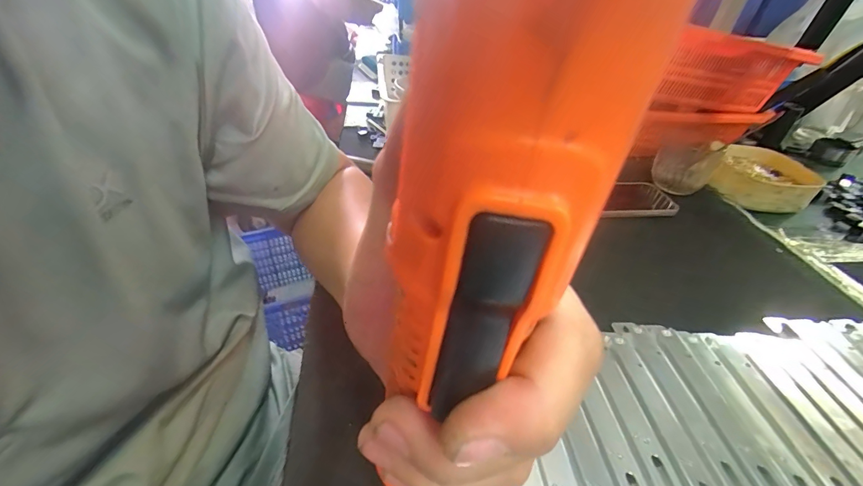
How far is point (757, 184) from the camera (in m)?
0.610
